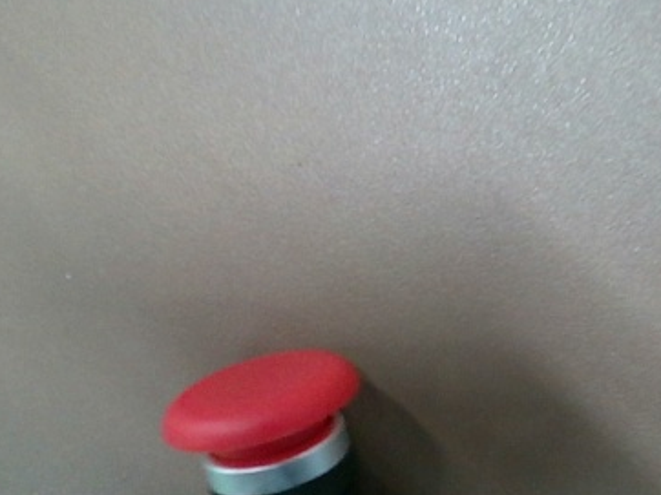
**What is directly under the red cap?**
A silver metallic ring

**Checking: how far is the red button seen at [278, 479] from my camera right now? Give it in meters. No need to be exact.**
0.13

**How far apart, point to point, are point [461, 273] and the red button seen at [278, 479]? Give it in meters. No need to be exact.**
0.06

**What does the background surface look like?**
Plain grey-brown, with a fine texture

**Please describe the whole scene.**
A rounded red cap, like a mushroom-shaped push button, sits on a silver ring with a dark part below it, near the bottom of the view. Behind it is a plain, slightly textured grey-brown surface with a soft shadow to the right. The rest of the surface is empty.

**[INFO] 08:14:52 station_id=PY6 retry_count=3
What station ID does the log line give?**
PY6

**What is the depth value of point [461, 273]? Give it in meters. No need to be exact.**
0.15

